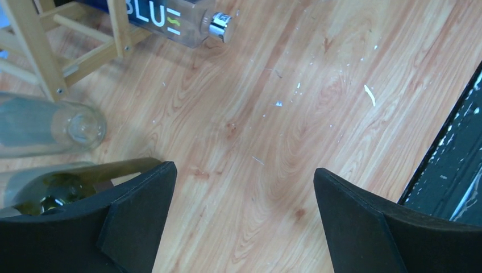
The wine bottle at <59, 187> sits 182 mm from the gripper's fingertips.
